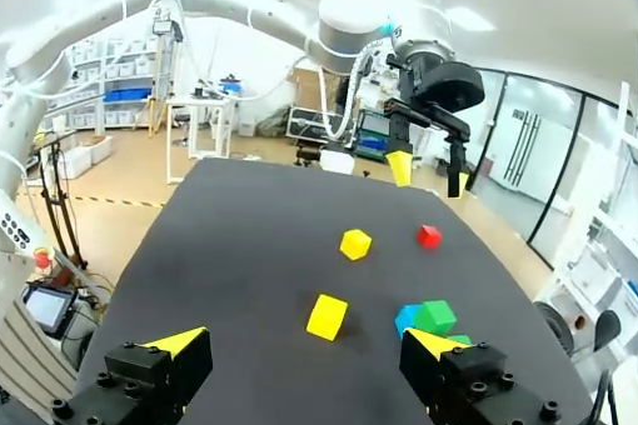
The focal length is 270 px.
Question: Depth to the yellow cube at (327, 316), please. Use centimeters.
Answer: 24.6 cm

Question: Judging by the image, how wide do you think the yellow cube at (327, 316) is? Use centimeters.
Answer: 3.0 cm

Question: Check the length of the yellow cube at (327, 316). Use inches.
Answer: 1.7 in

